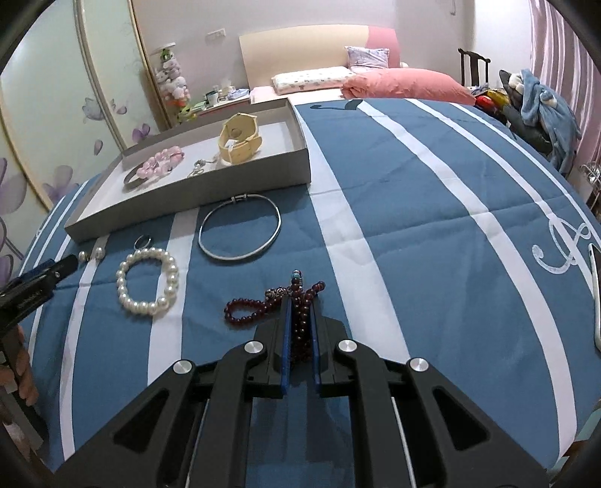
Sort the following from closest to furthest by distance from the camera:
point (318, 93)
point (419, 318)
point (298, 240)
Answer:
point (419, 318), point (298, 240), point (318, 93)

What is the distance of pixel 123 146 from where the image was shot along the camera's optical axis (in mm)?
1133

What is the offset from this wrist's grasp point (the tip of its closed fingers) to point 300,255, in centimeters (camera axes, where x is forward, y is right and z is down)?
(2.6, -0.1, -2.9)

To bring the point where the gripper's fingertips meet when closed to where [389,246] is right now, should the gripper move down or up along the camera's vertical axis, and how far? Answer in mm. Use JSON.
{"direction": "up", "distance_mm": 35}

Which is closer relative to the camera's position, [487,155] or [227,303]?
[227,303]

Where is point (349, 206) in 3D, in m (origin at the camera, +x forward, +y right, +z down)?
(0.179, 0.039, -0.030)

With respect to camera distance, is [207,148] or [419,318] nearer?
[419,318]

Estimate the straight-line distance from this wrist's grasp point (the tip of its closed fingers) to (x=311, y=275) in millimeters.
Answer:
23

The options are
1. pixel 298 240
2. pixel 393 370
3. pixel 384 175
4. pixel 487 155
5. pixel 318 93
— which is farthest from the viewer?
pixel 318 93

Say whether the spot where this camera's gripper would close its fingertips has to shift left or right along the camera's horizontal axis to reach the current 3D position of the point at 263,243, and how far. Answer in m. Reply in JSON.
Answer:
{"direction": "left", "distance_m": 0.027}

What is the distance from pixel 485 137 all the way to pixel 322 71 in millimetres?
1817

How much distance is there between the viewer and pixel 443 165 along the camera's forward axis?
207mm

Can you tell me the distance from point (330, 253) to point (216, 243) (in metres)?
0.09

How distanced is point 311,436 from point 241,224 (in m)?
0.15

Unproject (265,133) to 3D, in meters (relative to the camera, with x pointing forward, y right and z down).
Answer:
(0.296, -0.048, -0.154)

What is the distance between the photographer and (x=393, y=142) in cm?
24.4

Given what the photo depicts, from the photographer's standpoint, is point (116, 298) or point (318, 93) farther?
point (318, 93)

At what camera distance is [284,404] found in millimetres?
96

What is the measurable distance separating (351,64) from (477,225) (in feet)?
7.11

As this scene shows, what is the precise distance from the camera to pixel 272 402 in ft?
0.32

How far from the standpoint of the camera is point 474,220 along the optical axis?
15.4cm

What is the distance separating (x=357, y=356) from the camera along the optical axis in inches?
2.57

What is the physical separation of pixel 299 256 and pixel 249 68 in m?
2.15

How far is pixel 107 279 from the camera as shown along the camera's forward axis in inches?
6.39

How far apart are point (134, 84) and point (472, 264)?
7.280ft

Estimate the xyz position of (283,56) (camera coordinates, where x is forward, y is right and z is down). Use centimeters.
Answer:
(153.8, -14.5, -163.9)

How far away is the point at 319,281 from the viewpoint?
0.456ft
